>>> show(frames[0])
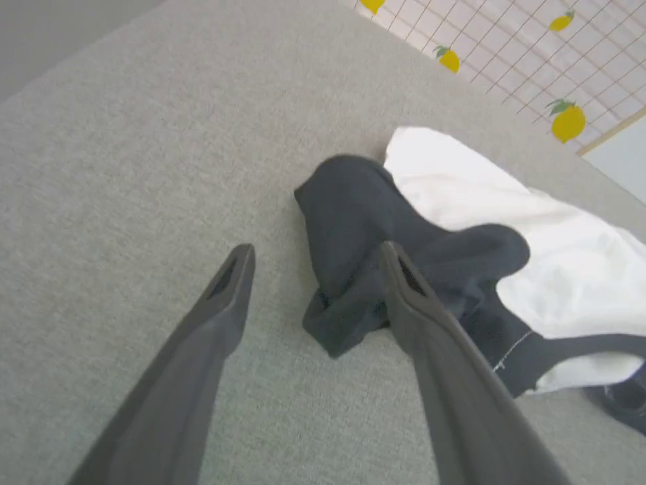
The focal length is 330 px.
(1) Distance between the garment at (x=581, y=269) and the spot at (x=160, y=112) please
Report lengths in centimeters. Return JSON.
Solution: {"value_cm": 30.2}
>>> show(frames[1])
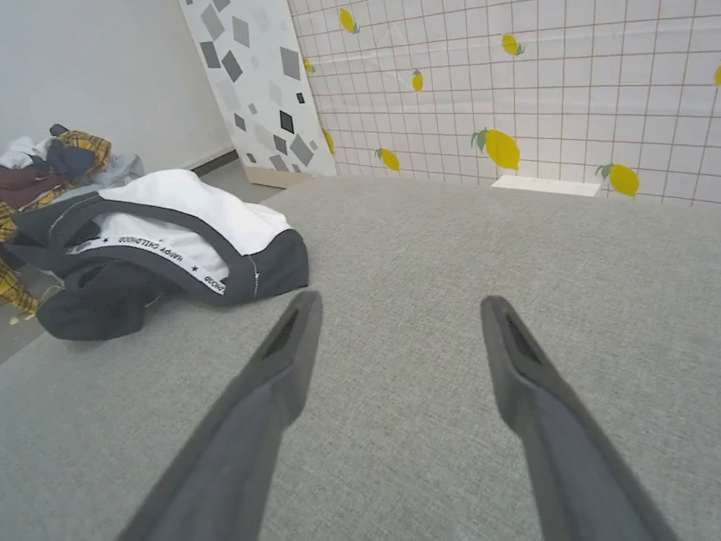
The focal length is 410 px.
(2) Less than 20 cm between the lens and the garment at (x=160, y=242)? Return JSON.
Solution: {"value": false}
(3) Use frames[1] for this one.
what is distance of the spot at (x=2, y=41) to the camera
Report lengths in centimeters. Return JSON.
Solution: {"value_cm": 140.7}
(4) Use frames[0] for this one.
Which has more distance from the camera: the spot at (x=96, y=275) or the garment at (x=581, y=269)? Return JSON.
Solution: {"value": "garment at (x=581, y=269)"}
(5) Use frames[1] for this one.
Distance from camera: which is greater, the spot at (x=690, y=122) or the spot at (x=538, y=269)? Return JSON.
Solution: {"value": "spot at (x=690, y=122)"}
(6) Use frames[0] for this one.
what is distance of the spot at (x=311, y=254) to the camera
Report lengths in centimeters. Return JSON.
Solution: {"value_cm": 19.6}
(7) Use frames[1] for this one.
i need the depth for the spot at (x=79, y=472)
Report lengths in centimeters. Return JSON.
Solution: {"value_cm": 25.0}
